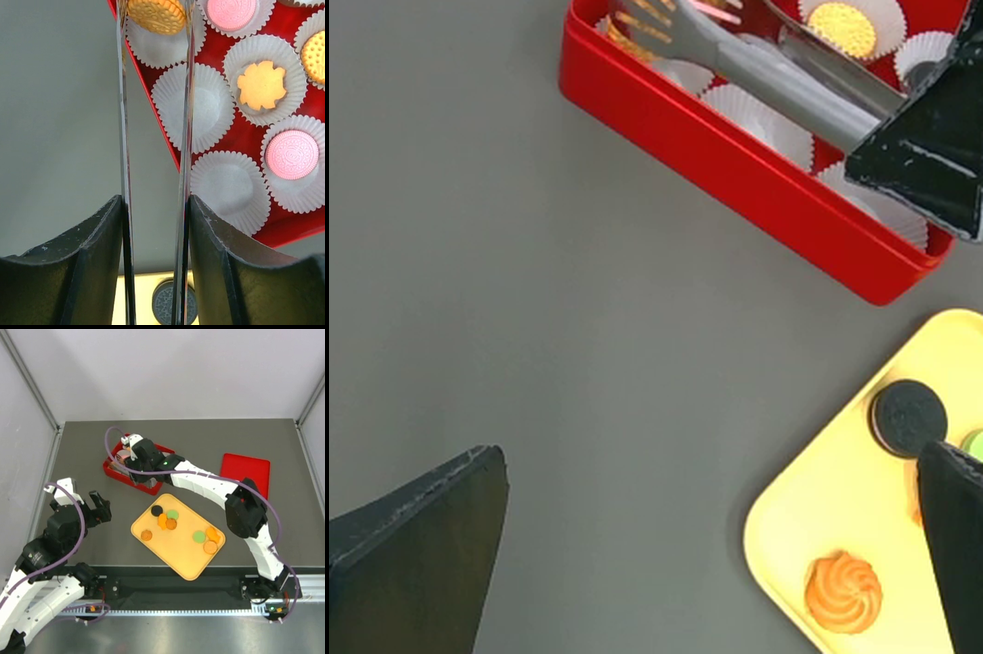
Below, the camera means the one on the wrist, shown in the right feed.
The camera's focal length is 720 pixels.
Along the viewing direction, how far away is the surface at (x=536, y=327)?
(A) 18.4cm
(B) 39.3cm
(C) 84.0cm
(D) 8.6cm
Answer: B
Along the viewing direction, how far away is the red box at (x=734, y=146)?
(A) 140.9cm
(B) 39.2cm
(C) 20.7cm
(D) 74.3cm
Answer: B
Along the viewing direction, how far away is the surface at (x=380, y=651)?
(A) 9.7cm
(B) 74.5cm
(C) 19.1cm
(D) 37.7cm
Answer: A
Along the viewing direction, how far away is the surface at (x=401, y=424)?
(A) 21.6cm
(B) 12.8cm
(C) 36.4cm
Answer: C
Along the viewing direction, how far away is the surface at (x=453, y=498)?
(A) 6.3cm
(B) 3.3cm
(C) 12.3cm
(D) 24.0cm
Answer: C
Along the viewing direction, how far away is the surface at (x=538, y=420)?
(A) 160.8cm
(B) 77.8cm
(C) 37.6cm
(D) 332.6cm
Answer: C
